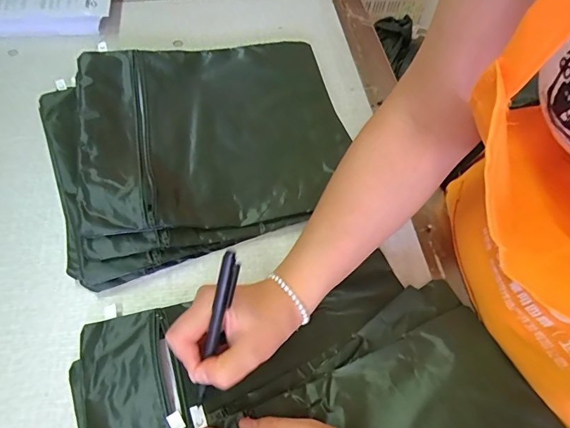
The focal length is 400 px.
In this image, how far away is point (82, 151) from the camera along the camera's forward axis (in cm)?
40.6

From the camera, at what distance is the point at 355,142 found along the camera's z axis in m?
0.357

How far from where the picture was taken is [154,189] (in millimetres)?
391

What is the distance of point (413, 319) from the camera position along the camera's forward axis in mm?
362

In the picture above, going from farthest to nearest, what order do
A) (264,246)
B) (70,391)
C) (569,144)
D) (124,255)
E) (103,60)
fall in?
(103,60) > (264,246) > (124,255) > (70,391) > (569,144)

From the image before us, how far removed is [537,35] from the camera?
0.195 meters

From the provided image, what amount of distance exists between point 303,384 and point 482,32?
0.284 meters

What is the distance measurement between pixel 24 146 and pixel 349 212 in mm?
376

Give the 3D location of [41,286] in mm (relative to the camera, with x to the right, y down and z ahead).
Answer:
(-231, 68, 363)

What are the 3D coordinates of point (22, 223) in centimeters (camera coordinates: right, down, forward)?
(-26.9, 1.0, 39.5)

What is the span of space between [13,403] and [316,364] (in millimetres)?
255

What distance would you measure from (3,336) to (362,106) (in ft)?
1.515

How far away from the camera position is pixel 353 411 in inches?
12.82

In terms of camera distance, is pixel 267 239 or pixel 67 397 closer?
pixel 67 397

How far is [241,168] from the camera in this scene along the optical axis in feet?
1.455

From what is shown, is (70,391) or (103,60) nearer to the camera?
(70,391)

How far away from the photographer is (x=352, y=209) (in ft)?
1.085

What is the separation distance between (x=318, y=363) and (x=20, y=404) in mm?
250

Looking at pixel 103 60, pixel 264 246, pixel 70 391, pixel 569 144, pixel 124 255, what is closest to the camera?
pixel 569 144

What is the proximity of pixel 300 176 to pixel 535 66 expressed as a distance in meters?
0.258

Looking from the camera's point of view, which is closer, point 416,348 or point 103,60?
point 416,348

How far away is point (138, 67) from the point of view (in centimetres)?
48.7

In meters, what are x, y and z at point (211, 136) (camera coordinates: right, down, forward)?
(-0.084, -0.088, 0.459)
